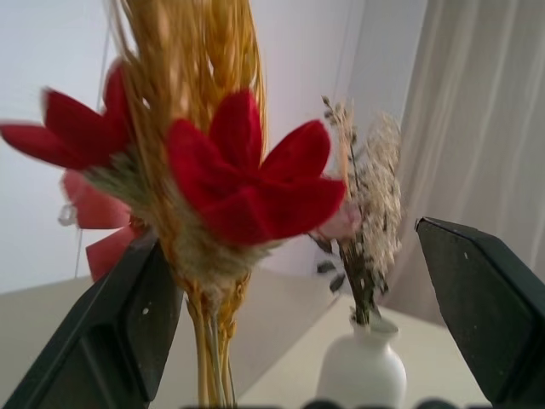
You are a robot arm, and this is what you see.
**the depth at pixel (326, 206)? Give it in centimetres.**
6.6 centimetres

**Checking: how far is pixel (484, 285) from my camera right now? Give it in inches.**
2.8 inches

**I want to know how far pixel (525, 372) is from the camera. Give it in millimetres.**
62 millimetres

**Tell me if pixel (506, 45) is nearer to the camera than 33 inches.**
no

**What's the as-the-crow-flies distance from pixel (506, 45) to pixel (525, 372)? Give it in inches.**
56.9 inches

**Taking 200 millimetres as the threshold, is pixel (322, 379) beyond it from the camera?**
yes

